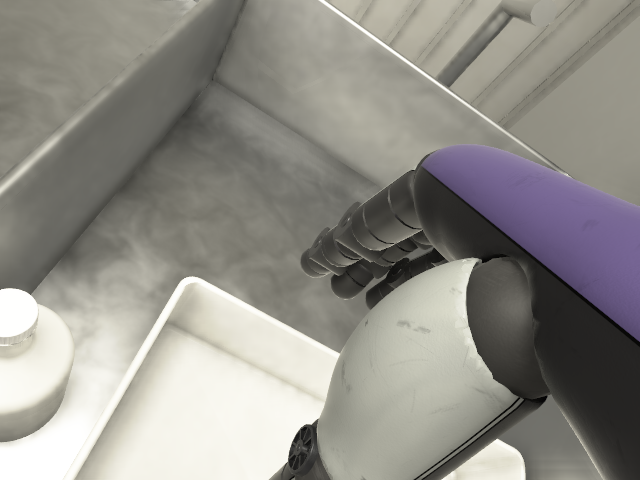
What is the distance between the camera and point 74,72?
2.365ft

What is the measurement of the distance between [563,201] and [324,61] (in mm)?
712

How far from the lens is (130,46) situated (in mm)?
804

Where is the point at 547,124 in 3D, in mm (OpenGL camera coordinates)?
(494, 251, -1021)

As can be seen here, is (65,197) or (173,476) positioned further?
(173,476)

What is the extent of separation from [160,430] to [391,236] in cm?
40.8

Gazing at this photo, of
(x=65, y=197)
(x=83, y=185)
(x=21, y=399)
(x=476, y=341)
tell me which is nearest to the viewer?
(x=476, y=341)

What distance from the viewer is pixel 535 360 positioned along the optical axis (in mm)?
115

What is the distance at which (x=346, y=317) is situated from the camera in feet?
2.41

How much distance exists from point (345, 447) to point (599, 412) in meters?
0.08

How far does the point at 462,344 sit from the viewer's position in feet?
0.40

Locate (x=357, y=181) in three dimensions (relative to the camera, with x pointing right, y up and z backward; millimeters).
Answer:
(73, 114, -912)

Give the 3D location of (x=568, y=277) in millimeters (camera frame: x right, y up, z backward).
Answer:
(56, -8, -106)

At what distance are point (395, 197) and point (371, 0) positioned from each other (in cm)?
208.1

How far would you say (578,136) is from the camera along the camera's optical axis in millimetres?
896

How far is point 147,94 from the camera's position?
529 mm

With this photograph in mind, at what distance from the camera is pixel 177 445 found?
52.5 centimetres

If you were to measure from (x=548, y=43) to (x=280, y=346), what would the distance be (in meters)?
2.00

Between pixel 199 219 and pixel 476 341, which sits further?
pixel 199 219

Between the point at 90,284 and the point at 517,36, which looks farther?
the point at 517,36

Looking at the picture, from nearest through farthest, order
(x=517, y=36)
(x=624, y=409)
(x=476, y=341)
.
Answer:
(x=624, y=409) → (x=476, y=341) → (x=517, y=36)

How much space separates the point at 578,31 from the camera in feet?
6.30

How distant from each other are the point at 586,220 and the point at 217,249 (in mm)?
609
